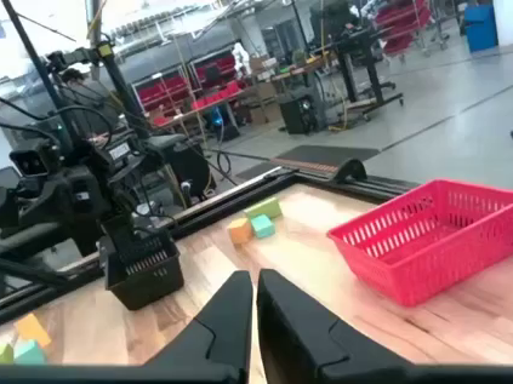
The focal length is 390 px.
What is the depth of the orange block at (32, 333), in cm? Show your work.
Real size ≈ 5.3 cm
Edges: (22, 318), (42, 347)
Size in pixels = √((42 - 22)² + (347 - 318)²) = 35 px
Distance = focal length × real size / size in pixels = 390 × 5.3 / 35 = 59.1 cm
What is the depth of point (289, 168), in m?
0.870
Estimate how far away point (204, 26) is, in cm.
392.5
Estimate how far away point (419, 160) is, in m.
3.089
